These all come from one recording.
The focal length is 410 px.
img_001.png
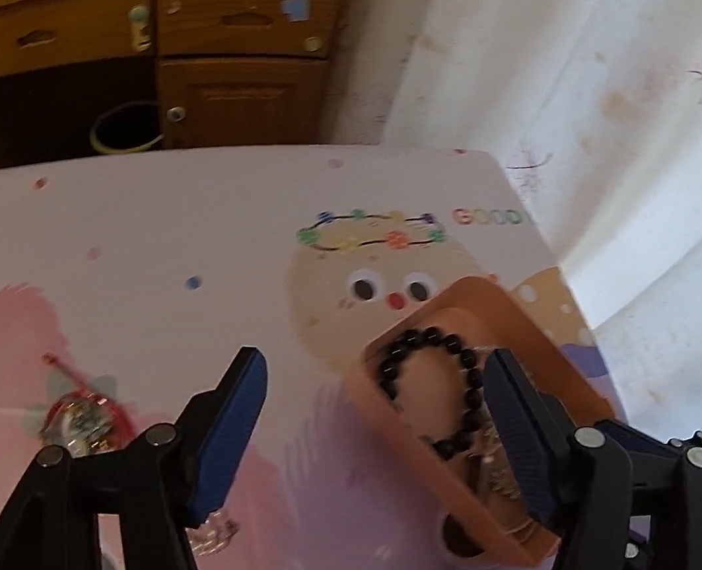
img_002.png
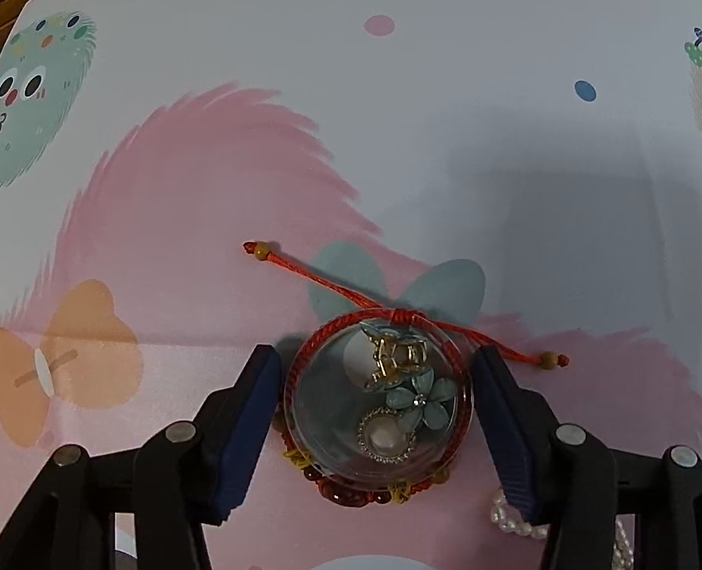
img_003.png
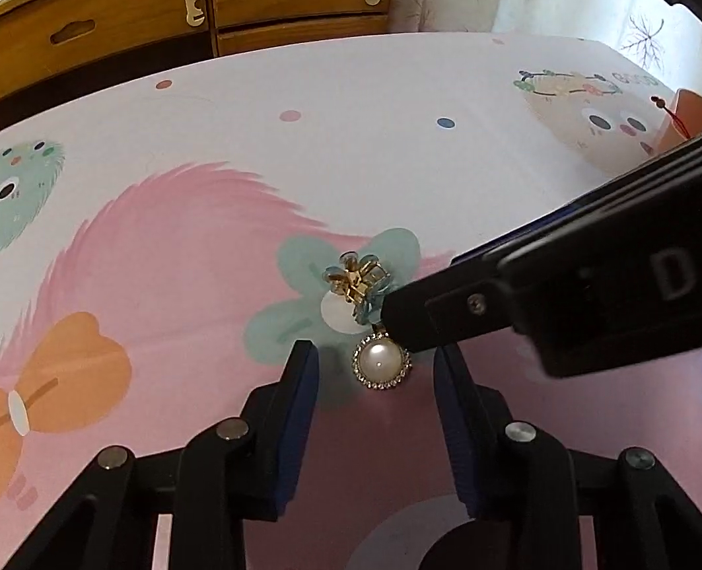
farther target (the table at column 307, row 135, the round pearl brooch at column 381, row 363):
the table
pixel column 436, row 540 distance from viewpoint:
10.1 cm
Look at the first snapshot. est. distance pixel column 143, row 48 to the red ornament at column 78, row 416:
65.9 cm
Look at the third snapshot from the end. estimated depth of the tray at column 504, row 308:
28.9 cm
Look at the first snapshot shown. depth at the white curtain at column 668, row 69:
20.3 cm
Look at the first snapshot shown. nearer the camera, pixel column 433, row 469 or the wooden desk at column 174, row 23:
pixel column 433, row 469
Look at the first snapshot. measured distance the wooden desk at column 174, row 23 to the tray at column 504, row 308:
69.0 cm
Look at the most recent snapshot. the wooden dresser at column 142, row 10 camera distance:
49.0 cm
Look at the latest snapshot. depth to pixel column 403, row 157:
19.9 cm
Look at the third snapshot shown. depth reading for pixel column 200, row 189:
18.1 cm
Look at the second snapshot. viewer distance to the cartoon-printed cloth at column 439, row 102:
13.7 cm
